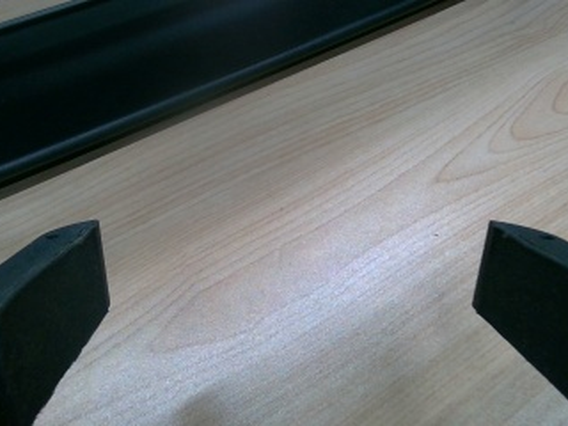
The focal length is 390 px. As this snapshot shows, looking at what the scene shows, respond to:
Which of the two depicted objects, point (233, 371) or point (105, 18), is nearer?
point (233, 371)

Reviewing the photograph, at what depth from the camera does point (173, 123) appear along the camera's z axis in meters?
0.230

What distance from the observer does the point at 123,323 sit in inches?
5.77

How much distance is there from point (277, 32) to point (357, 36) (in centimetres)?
5.7

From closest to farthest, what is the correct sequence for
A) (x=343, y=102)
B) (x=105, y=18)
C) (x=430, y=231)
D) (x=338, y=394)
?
1. (x=338, y=394)
2. (x=430, y=231)
3. (x=343, y=102)
4. (x=105, y=18)

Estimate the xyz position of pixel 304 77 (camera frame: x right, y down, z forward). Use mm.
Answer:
(13, -89, 256)

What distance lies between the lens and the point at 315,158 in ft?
0.672

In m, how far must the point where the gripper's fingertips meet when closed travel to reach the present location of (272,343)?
0.048

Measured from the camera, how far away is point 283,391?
12.9cm

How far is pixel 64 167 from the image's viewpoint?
20.7 centimetres

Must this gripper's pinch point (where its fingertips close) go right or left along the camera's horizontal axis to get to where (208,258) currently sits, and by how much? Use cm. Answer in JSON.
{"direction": "left", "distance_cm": 3.3}

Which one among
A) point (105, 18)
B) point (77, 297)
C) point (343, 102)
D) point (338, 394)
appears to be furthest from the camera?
point (105, 18)

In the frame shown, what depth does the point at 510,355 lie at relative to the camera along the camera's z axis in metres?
0.137

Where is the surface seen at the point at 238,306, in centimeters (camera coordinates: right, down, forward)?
(-1.8, 3.7, 15.1)

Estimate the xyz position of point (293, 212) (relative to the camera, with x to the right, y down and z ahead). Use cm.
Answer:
(0.4, 0.0, 18.2)

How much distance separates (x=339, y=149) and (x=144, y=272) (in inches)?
4.61

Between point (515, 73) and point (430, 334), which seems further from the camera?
point (515, 73)

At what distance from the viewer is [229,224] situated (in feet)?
0.585

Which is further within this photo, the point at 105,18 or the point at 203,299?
the point at 105,18

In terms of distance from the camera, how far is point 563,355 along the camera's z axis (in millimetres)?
76

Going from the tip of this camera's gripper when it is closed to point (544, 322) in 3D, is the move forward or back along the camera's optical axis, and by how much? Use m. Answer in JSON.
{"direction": "back", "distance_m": 0.034}

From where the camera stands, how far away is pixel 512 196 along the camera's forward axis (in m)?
0.184

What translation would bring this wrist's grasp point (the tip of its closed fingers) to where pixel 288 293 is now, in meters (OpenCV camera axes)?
(0.002, 0.024, 0.040)

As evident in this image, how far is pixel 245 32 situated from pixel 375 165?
14.7cm

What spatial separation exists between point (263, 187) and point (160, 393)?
10.4cm

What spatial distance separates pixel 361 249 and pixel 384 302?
25 millimetres

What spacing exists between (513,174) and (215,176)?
0.475 ft
